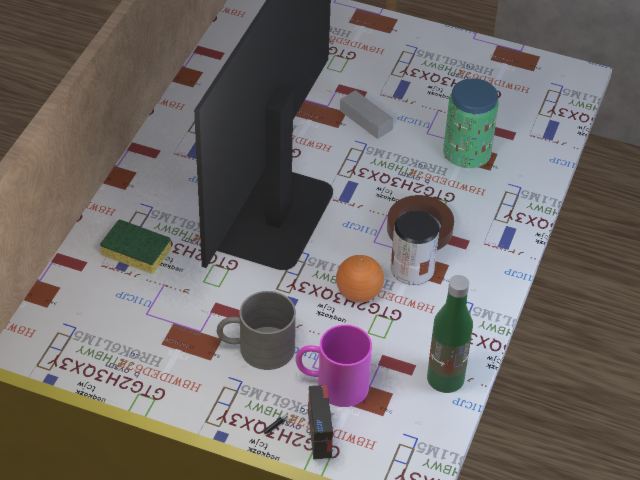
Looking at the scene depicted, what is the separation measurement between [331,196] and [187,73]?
0.424 metres

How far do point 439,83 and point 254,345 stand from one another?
76.5 cm

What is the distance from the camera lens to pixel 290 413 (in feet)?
7.779

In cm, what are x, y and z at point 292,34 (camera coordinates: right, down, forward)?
(-4.4, -33.1, 245.8)

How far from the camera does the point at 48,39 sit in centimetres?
401.9

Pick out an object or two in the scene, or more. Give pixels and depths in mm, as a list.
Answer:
- sponge (135, 246): 2560 mm
- box (320, 422): 2276 mm

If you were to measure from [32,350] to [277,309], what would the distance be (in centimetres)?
39.7

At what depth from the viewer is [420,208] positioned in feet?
8.733

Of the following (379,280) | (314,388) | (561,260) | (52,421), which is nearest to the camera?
(52,421)

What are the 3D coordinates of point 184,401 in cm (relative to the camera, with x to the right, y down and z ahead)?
(-21.1, 25.2, 238.1)

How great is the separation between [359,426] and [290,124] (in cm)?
51.0

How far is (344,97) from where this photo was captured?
2.821m

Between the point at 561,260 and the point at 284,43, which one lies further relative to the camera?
the point at 561,260

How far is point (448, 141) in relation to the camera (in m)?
2.723

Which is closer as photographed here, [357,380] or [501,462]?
[357,380]

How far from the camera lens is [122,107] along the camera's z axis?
105.73 inches

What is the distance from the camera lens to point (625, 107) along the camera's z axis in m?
3.724

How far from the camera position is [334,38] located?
2982 mm
